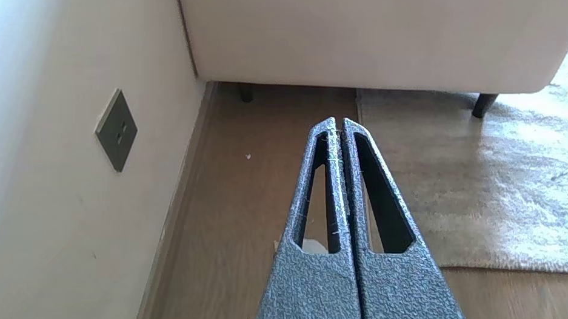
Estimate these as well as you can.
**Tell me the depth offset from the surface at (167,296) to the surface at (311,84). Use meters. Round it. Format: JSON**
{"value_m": 0.16}

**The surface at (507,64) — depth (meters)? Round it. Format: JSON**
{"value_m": 0.86}

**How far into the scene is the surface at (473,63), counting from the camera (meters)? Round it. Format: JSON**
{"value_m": 0.87}

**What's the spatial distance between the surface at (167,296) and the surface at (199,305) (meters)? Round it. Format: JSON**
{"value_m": 0.07}

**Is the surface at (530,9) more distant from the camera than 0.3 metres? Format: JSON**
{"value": true}

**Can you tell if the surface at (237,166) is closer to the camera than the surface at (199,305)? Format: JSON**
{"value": false}

